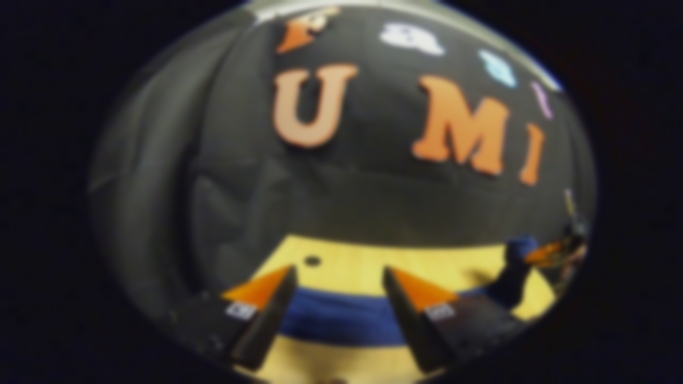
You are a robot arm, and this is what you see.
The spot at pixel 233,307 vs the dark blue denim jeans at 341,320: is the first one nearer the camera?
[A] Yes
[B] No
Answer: A
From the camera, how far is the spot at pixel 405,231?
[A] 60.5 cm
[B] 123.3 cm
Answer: A
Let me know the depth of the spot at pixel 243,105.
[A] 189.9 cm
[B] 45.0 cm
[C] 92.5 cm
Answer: B
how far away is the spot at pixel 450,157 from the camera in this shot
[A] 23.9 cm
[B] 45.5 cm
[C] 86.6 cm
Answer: B
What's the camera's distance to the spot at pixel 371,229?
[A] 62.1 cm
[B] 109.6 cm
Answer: A
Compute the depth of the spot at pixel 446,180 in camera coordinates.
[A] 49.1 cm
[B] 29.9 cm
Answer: A
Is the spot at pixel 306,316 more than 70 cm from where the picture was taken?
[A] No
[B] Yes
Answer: A
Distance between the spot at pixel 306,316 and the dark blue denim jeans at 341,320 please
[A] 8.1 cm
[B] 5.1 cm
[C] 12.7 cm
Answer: A
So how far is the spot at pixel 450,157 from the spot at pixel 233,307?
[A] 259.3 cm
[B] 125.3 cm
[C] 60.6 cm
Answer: C
